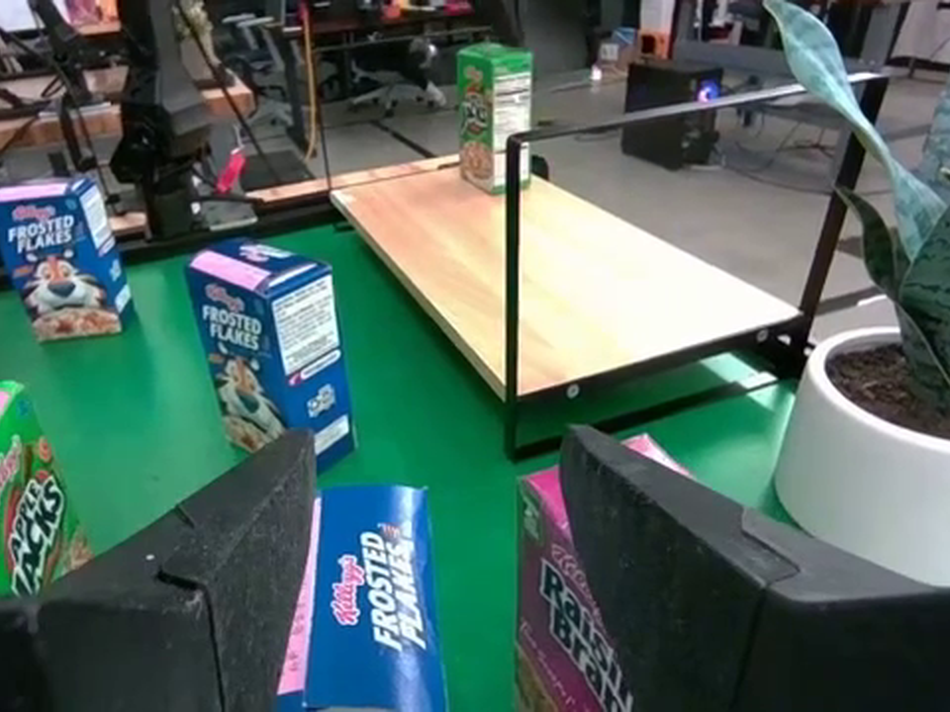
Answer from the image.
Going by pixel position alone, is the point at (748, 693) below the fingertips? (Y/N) Y.
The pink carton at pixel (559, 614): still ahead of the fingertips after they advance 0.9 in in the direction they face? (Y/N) Y.
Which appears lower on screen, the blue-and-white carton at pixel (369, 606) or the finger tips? The blue-and-white carton at pixel (369, 606).
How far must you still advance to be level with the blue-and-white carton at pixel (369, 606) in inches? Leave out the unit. 0.7
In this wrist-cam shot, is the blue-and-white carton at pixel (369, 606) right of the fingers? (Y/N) N.
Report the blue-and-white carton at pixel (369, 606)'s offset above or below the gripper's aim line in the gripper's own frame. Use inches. down by 1.8
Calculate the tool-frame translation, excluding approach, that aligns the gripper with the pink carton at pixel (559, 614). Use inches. right by 1.4, down by 3.0
